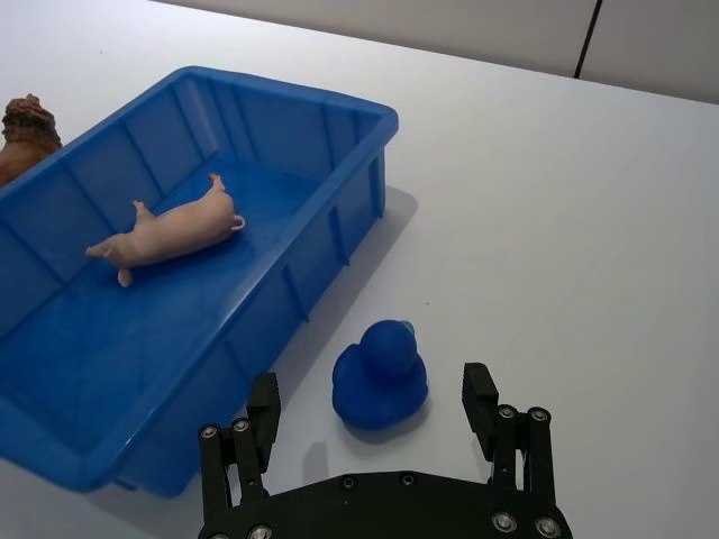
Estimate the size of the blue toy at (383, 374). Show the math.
Physical size ≈ 4.4 cm
Opposite edges: (333, 390), (423, 362)
Size in pixels = sqrt((423 - 333)^2 + (390 - 362)^2) = 94 px
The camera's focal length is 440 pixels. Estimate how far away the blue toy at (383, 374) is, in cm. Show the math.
Depth = focal length * physical size / size in pixels = 440 * 4.4 / 94 = 20.6 cm
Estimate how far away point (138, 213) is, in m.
0.279
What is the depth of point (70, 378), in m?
0.242
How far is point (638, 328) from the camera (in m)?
0.243
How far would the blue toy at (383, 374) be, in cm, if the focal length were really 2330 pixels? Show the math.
Depth = focal length * physical size / size in pixels = 2330 * 4.4 / 94 = 109.1 cm
